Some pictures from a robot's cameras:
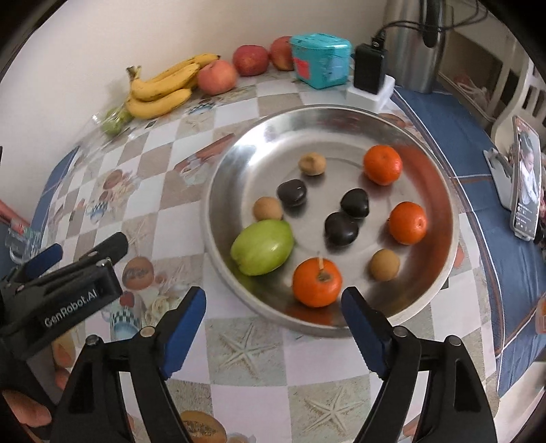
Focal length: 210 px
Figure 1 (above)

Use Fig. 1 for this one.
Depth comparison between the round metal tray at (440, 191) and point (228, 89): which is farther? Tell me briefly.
Probably point (228, 89).
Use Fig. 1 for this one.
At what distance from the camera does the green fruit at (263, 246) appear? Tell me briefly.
14.7 cm, roughly.
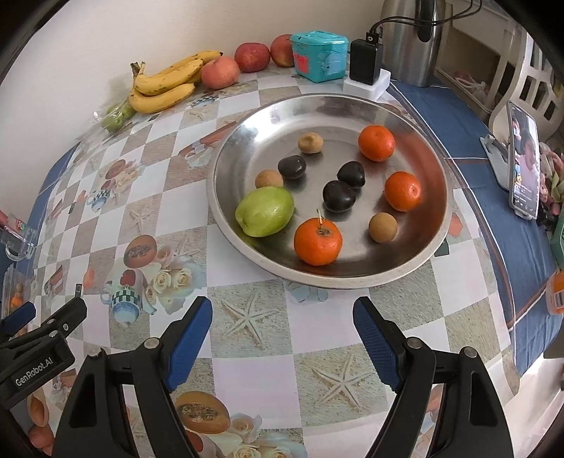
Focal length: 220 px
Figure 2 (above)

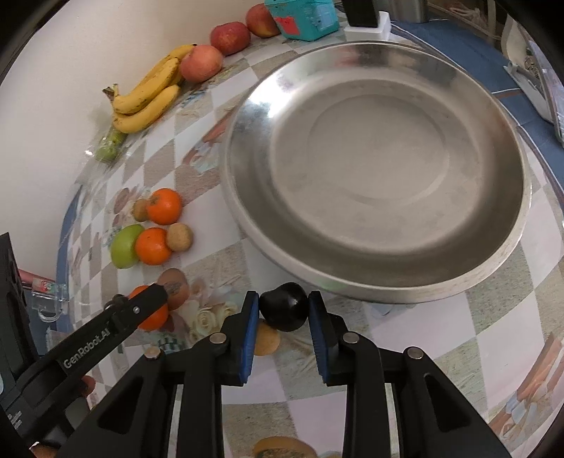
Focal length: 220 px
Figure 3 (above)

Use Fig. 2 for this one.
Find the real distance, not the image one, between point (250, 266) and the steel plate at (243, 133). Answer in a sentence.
I'd say 14.5 cm.
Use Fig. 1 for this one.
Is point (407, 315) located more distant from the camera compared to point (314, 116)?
no
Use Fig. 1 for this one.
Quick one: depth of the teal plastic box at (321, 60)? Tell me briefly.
22.0 cm, roughly.
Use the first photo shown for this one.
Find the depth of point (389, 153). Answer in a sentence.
Its depth is about 16.2 cm.
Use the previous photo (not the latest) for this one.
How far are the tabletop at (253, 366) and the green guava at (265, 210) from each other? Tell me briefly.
Close to 12.1 cm.
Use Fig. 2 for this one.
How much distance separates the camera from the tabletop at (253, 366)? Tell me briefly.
Maybe 14.7 cm.
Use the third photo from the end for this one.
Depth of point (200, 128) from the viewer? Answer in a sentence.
The depth is 27.0 cm.
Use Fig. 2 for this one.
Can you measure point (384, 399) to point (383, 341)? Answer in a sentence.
My estimate is 10.2 cm.
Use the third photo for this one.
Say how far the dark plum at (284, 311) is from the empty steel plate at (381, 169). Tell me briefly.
Just about 11.4 cm.
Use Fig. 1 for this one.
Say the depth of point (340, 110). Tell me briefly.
19.9 cm or so.
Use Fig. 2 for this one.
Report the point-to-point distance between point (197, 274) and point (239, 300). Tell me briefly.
approx 4.7 cm
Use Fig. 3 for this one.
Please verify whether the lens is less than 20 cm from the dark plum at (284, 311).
yes
